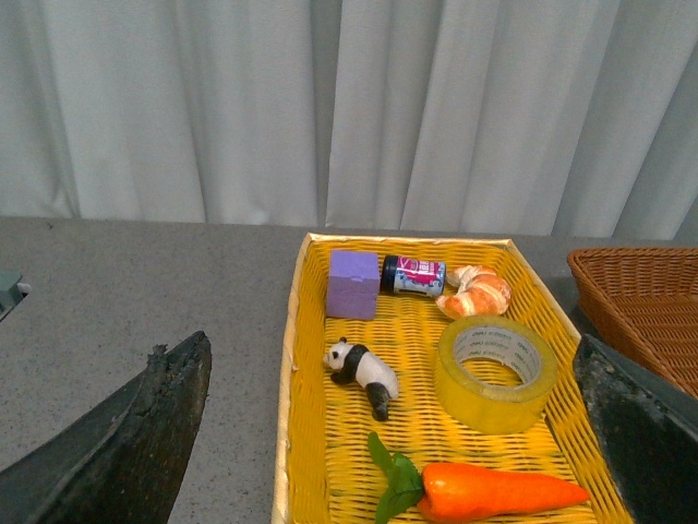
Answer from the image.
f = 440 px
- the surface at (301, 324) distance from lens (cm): 43
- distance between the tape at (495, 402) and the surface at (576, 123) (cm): 49
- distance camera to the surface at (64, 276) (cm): 57
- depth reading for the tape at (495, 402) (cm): 38
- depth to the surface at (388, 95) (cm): 62
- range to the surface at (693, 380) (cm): 46
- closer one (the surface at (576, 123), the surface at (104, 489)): surface at (104, 489)
